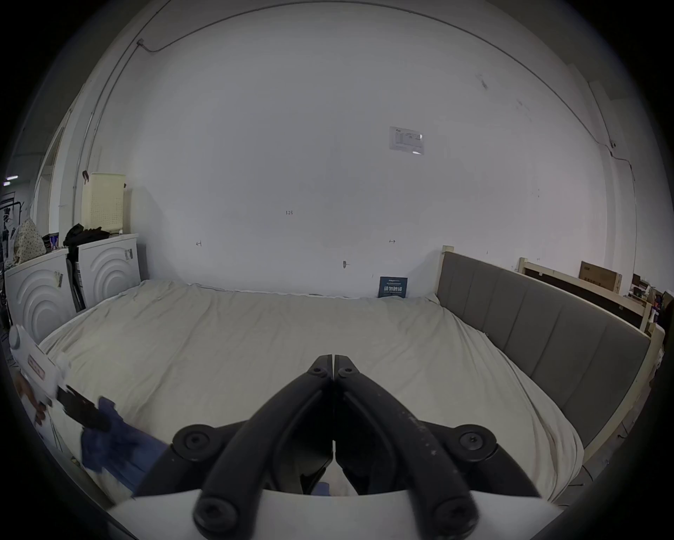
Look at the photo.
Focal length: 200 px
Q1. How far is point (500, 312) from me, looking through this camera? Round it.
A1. 56 cm

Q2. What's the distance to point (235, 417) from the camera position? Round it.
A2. 32 cm

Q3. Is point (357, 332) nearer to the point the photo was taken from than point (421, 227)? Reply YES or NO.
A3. YES

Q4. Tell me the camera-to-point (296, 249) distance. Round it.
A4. 115 cm

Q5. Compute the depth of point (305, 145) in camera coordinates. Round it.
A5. 101 cm

